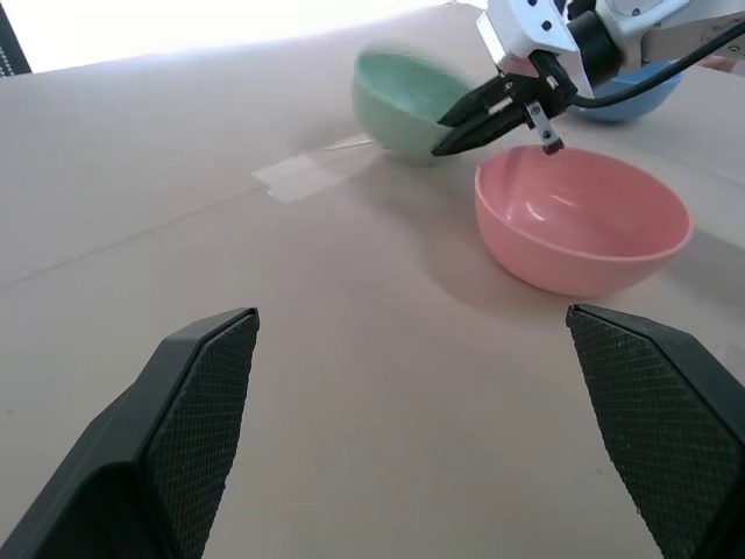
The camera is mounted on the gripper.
Does the pink bowl at x=577, y=221 measure less than 6 cm from side to side? Reply YES or NO.
Answer: NO
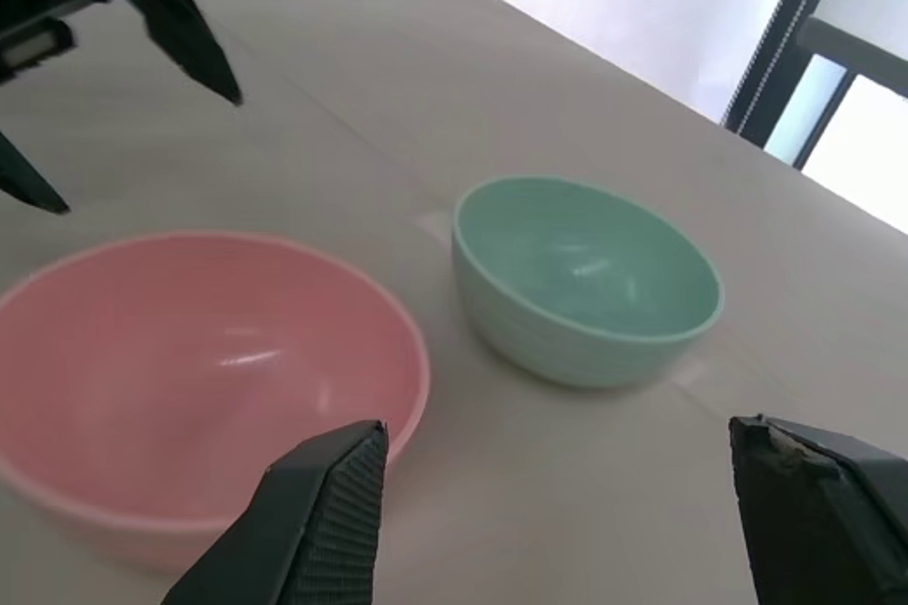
Does the green bowl at x=586, y=288 measure less than 20 cm from side to side? Reply YES or NO.
Answer: YES
